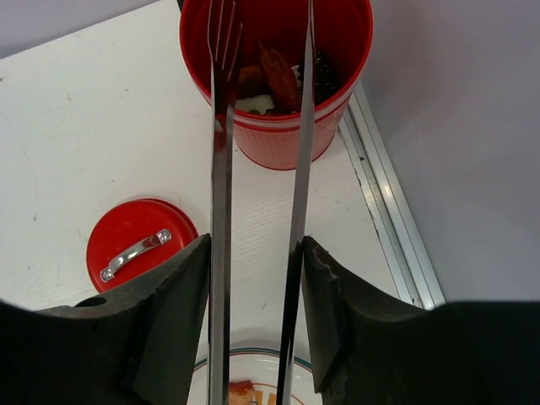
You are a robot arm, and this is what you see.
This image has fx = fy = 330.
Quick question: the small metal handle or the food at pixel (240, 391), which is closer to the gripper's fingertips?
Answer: small metal handle
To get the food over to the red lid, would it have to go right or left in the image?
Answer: left
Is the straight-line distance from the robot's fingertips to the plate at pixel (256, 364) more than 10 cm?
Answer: Yes.
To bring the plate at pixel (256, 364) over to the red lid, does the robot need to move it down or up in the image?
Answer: up
